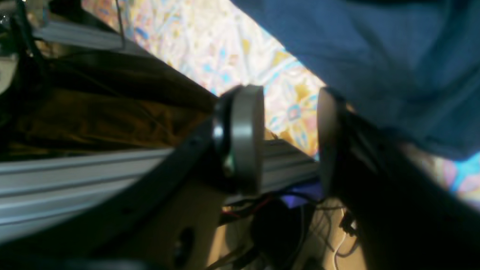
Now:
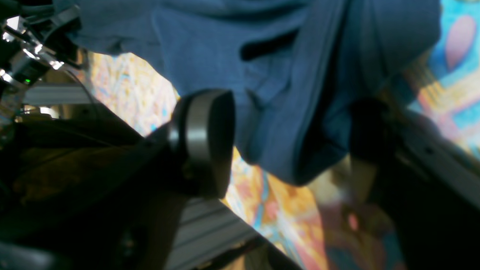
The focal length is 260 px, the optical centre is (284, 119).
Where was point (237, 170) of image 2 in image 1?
[309, 107]
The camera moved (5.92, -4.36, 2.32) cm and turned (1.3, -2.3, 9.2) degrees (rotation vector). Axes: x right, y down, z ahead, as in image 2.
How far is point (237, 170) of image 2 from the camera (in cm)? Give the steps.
Same point in image 1: (309, 107)
Lens distortion: small
With the camera's turn undone = (309, 107) rotated by (-1.3, 2.3, -9.2) degrees = (318, 108)
Parallax in x = 318 - 237 = 81 px
Pixels from centre = 318 - 284 = 34 px
Depth = (focal length * move right - pixels from centre * move ahead) / parallax = (260 * 5.92 - 34 * 2.32) / 81 = (1539.2 - 78.88) / 81 = 1460.32 / 81 = 18.0 cm
